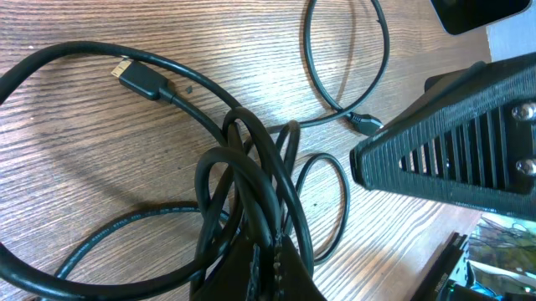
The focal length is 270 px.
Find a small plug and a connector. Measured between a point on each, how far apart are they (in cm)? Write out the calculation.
Small plug: at (365, 122), depth ≈ 28.3 cm
Connector: at (140, 79), depth ≈ 14.5 cm
Offset across the image ≈ 17.0 cm
Depth offset = 28.3 - 14.5 = 13.8 cm
Distance = √(offset across the image² + depth offset²) = √(17.0² + 13.8²) = 21.9 cm
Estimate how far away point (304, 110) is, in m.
0.24
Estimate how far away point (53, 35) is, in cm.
12.9
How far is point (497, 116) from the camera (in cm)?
10.3
